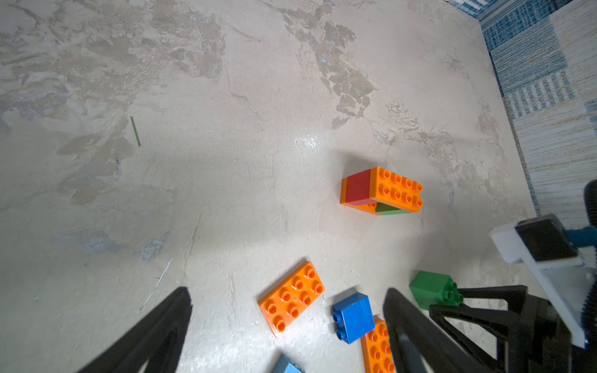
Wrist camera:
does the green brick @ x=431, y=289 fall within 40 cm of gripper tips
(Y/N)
Y
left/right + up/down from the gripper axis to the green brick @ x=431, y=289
right by 17.1 cm, then down by 13.4 cm
